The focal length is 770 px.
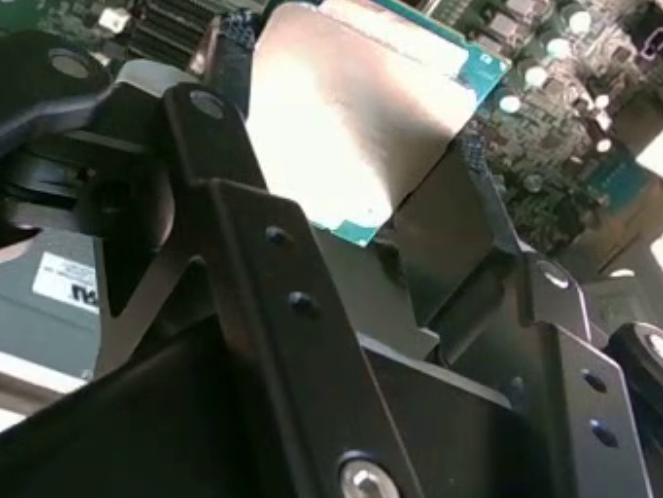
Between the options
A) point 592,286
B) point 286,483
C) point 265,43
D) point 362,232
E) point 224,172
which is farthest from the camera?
point 592,286

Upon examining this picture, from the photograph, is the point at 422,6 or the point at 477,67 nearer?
the point at 477,67

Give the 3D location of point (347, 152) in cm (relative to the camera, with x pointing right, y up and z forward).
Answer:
(0.3, 1.9, 15.3)

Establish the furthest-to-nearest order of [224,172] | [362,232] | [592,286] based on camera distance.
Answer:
1. [592,286]
2. [362,232]
3. [224,172]

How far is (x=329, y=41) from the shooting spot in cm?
13.6

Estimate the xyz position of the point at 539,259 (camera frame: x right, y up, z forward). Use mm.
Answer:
(34, -1, 129)

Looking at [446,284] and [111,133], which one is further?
[446,284]

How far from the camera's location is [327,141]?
151 mm

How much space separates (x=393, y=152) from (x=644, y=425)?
6.6 centimetres

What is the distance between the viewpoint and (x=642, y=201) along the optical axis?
0.32 metres

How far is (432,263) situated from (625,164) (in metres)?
0.21

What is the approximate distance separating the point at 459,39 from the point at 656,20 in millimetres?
178

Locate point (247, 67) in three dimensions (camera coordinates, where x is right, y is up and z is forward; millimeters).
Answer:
(-14, 31, 128)

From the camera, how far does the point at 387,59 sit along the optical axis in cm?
13.9

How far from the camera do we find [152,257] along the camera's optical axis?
106mm

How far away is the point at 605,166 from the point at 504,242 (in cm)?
22.1

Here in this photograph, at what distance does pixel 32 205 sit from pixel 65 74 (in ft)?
0.06

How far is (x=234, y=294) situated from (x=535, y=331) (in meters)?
0.05

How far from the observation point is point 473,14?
28.5 cm

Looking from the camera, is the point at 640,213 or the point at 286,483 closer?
the point at 286,483

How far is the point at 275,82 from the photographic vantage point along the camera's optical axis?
141mm

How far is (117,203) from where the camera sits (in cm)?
10.8

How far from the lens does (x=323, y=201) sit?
161 mm
